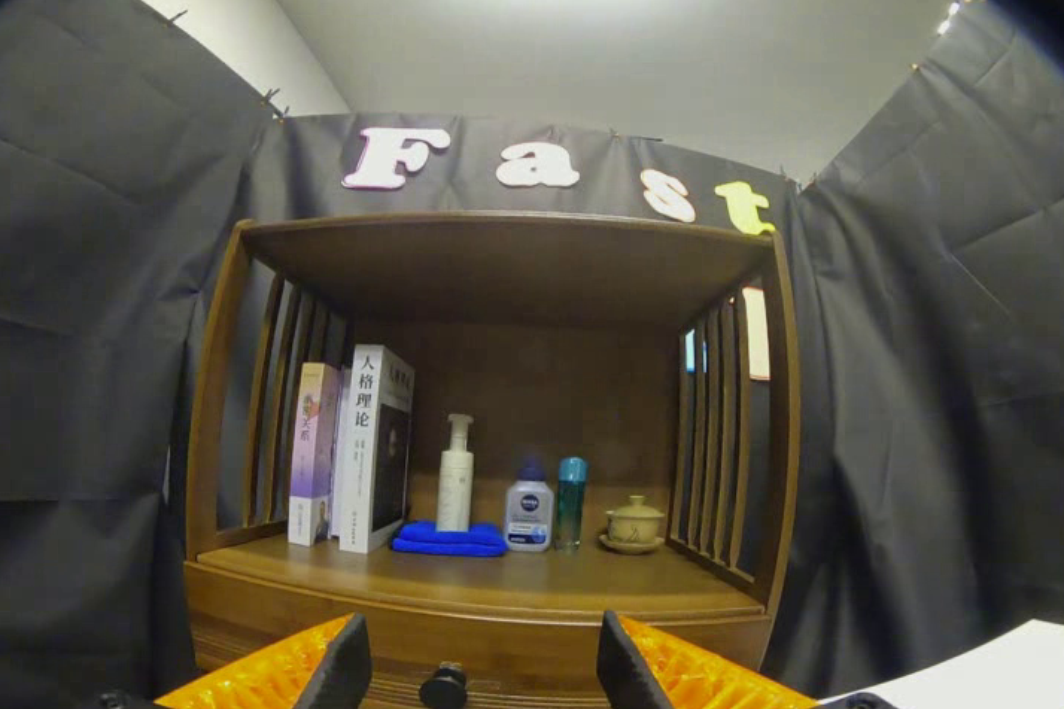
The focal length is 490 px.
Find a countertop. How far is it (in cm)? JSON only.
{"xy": [562, 584], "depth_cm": 45.3}
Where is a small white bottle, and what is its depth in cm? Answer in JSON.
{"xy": [528, 513], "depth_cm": 60.9}
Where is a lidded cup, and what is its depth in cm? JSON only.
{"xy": [632, 522], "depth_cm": 60.8}
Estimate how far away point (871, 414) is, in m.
0.987
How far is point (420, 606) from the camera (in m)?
0.369
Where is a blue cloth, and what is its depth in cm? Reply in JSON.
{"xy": [449, 541], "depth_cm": 56.2}
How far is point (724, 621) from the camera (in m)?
0.350
